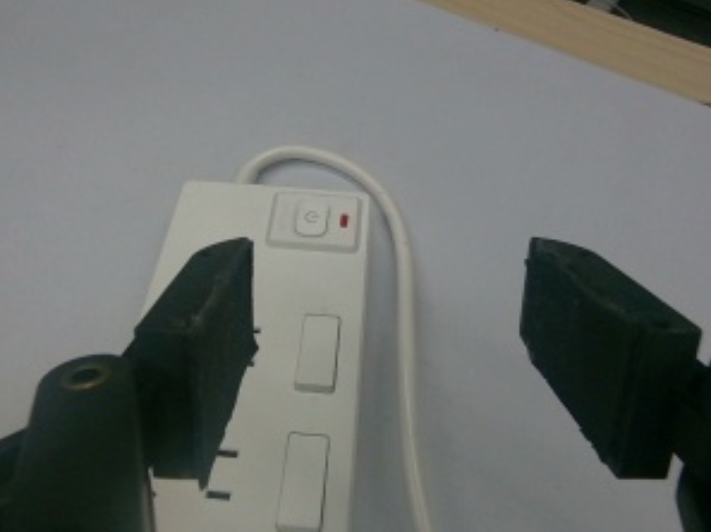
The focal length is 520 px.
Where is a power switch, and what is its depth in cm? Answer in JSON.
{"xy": [302, 497], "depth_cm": 16.3}
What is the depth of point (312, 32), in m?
0.337
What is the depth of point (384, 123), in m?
0.290
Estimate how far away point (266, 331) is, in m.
0.195
